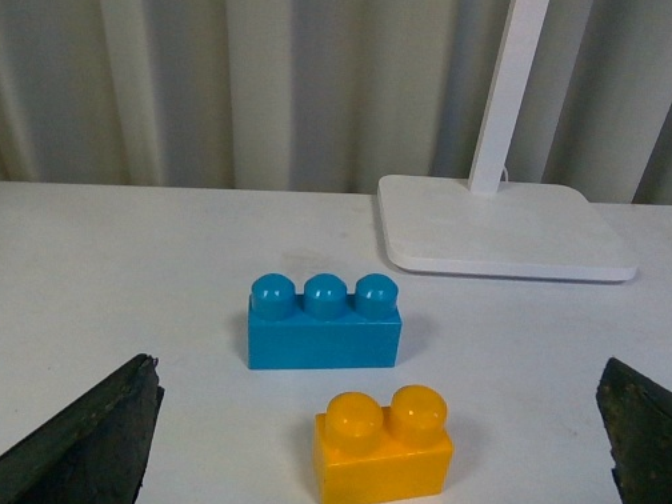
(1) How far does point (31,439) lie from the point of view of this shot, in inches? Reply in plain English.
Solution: The distance between the lens and point (31,439) is 2.8 inches.
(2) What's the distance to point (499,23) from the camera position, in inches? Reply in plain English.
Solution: The distance from the camera to point (499,23) is 22.5 inches.
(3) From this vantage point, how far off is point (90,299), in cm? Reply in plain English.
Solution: The camera sees point (90,299) at a depth of 40.0 centimeters.
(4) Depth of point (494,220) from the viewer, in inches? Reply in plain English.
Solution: In this image, the depth of point (494,220) is roughly 20.0 inches.
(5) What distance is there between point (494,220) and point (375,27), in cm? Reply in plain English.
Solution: The real-world distance between point (494,220) and point (375,27) is approximately 24.2 centimeters.
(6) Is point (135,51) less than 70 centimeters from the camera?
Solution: yes
